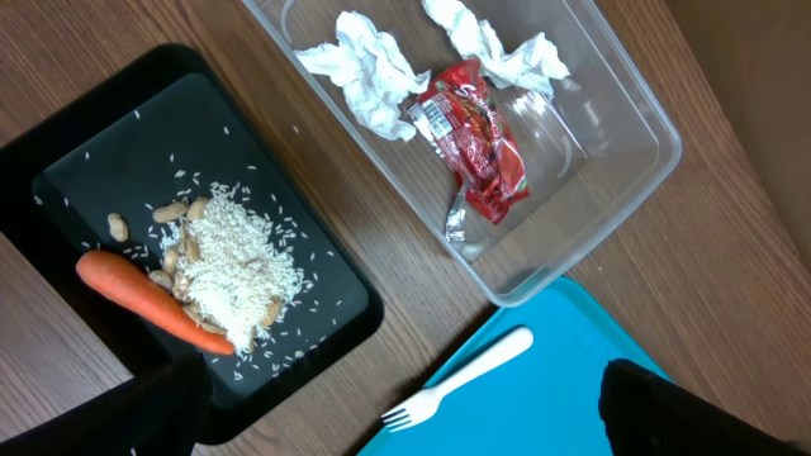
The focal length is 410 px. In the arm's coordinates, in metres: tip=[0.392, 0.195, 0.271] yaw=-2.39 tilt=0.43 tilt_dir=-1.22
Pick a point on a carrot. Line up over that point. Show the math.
Carrot: at (110, 276)
Spot straight below the gripper: (351, 246)
Error right in the picture ≈ -0.183 m
Error up in the picture ≈ -0.020 m
Picture right, in the arm's axes = (cos(yaw), sin(yaw)) = (cos(-2.39), sin(-2.39)) = (-0.731, -0.683)
Picture up, in the arm's axes = (-sin(yaw), cos(yaw)) = (0.683, -0.731)
Move = error right × picture right + error up × picture up = -0.183 × (-0.731, -0.683) + (-0.020) × (0.683, -0.731) = (0.120, 0.140) m
Target = tip + move = (0.392, 0.195) + (0.120, 0.140) = (0.512, 0.335) m
Distance to move = √(0.120² + 0.140²) = 0.184 m
Lined up to begin with (within 0.02 m)? 0.184 ≥ 0.02, so no
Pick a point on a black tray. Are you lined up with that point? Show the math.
Black tray: at (159, 124)
Spot straight below the gripper: (351, 246)
Error right in the picture ≈ -0.156 m
Error up in the picture ≈ 0.100 m
Picture right, in the arm's axes = (cos(yaw), sin(yaw)) = (cos(-2.39), sin(-2.39)) = (-0.731, -0.683)
Picture up, in the arm's axes = (-sin(yaw), cos(yaw)) = (0.683, -0.731)
Move = error right × picture right + error up × picture up = -0.156 × (-0.731, -0.683) + 0.100 × (0.683, -0.731) = (0.182, 0.033) m
Target = tip + move = (0.392, 0.195) + (0.182, 0.033) = (0.574, 0.228) m
Distance to move = √(0.182² + 0.033²) = 0.185 m
Lined up (within 0.02 m)? 0.185 ≥ 0.02, so no
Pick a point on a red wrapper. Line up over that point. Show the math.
Red wrapper: at (458, 118)
Spot straight below the gripper: (351, 246)
Error right in the picture ≈ 0.088 m
Error up in the picture ≈ 0.110 m
Picture right, in the arm's axes = (cos(yaw), sin(yaw)) = (cos(-2.39), sin(-2.39)) = (-0.731, -0.683)
Picture up, in the arm's axes = (-sin(yaw), cos(yaw)) = (0.683, -0.731)
Move = error right × picture right + error up × picture up = 0.088 × (-0.731, -0.683) + 0.110 × (0.683, -0.731) = (0.011, -0.141) m
Target = tip + move = (0.392, 0.195) + (0.011, -0.141) = (0.403, 0.054) m
Distance to move = √(0.011² + (-0.141)²) = 0.141 m
Lined up to begin with (within 0.02 m)? 0.141 ≥ 0.02, so no
